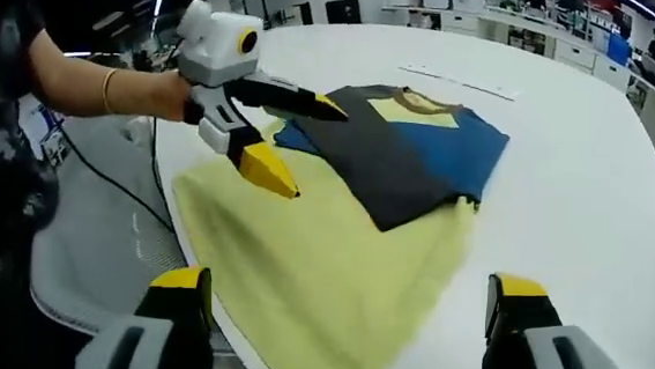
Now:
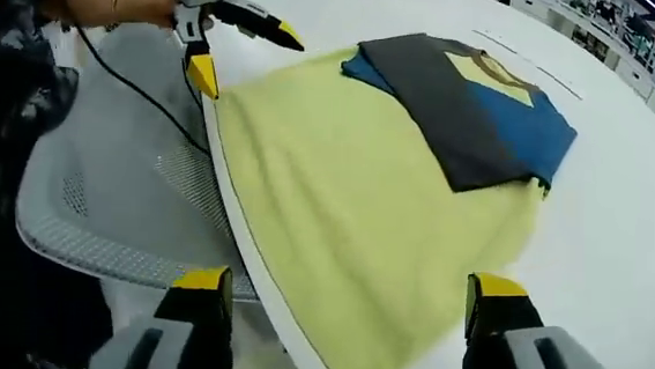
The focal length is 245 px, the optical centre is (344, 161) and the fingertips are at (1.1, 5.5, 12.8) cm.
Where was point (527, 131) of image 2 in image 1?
[453, 153]
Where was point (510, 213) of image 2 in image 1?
[439, 238]
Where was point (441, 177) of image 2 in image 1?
[369, 221]
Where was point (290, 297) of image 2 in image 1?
[256, 343]
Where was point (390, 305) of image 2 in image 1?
[338, 338]
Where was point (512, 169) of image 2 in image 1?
[437, 195]
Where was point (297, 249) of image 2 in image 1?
[254, 304]
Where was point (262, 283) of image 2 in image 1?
[233, 335]
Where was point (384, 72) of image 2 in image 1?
[311, 135]
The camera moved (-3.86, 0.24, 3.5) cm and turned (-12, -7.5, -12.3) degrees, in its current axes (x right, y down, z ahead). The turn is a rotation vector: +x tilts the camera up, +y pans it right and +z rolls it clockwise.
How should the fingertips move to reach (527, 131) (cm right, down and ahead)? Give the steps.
In image 1: (453, 153)
Lens distortion: too large to triangulate
Estimated depth ≈ 23.2 cm
Right of the camera ≈ 21.8 cm
Down from the camera ≈ -3.6 cm
Offset = (right, down, depth) - fingertips = (21.8, -3.6, 23.2) - (1.1, 5.5, 12.8) = (20.7, -9.1, 10.4) cm
Between the fingers? no
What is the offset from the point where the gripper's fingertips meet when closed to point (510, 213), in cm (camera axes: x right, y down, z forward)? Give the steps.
In image 1: (439, 238)
Lens distortion: too large to triangulate
Estimated depth ≈ 17.4 cm
Right of the camera ≈ 14.3 cm
Down from the camera ≈ 4.5 cm
Offset = (right, down, depth) - fingertips = (14.3, 4.5, 17.4) - (1.1, 5.5, 12.8) = (13.2, -1.0, 4.6) cm
Between the fingers? no
